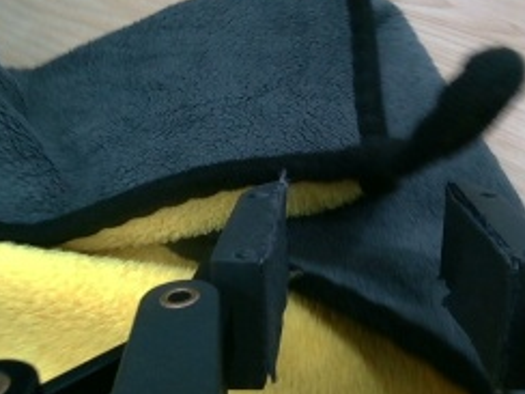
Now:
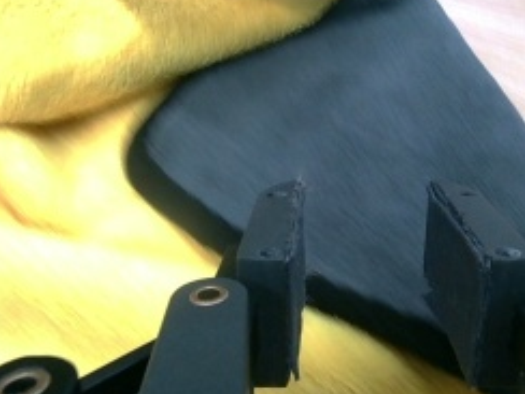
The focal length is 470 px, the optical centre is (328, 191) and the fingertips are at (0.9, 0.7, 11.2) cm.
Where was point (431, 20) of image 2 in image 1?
[403, 45]
